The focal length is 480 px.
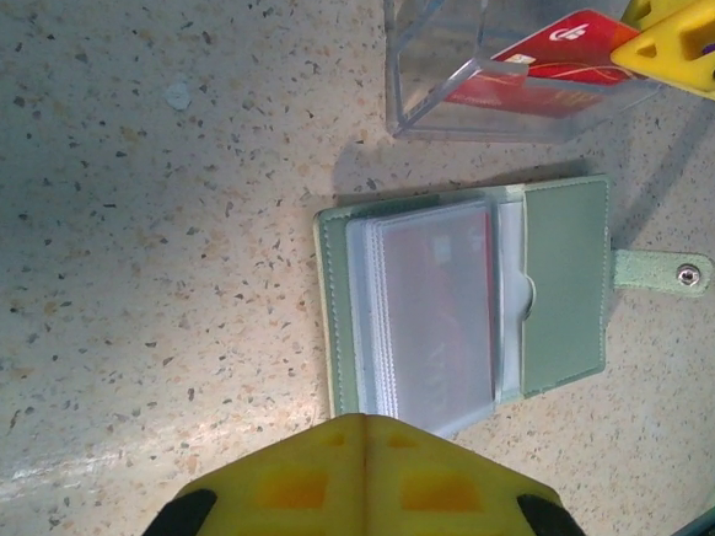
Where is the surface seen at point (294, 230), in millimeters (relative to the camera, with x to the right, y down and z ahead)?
(-22, -13, 167)

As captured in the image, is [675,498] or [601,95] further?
[675,498]

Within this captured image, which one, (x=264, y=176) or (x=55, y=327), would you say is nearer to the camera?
(x=55, y=327)

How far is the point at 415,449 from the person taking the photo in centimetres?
7.5

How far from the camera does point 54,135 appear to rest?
129 millimetres

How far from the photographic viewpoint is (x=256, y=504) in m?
0.062

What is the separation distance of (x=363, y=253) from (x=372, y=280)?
0.011 m

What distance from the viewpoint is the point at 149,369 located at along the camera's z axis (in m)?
0.150

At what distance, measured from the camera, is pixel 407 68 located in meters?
0.180

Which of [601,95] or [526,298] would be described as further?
[526,298]

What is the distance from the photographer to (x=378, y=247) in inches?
6.68

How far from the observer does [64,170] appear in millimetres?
131

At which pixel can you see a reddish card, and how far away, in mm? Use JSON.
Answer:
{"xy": [440, 305], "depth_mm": 188}

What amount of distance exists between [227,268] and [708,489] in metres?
0.419

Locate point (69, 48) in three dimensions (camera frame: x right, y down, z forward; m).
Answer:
(-0.078, -0.059, 0.128)

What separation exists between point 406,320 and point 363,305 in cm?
1.9

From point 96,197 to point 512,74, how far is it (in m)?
0.135

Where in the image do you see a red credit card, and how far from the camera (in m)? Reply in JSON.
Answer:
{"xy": [539, 73], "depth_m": 0.162}

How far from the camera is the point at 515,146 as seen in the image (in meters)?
0.214
